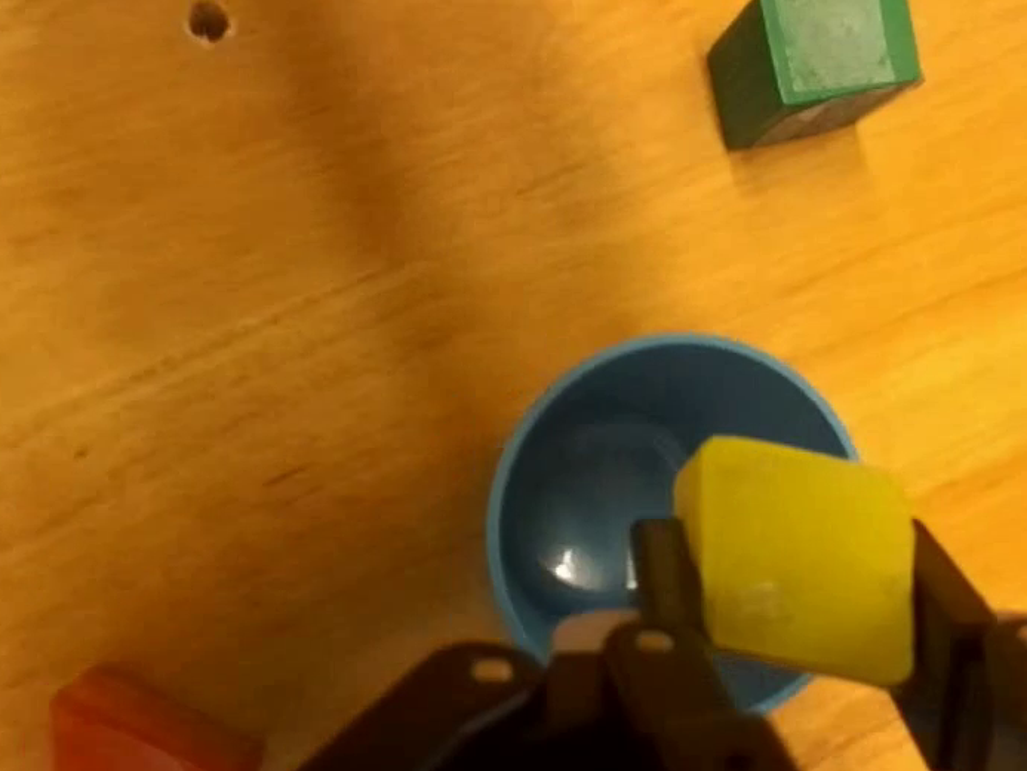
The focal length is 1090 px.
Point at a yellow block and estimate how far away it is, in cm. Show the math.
Pixel: (795, 516)
Endpoints: (688, 538), (911, 579)
Apparent size = sqrt((911 - 688)^2 + (579 - 538)^2) = 227 px
Actual size ≈ 3.1 cm
Distance = focal length * actual size / apparent size = 1090 * 3.1 / 227 = 14.9 cm
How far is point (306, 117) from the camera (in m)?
0.28
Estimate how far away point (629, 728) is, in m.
0.11
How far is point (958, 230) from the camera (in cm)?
31.9
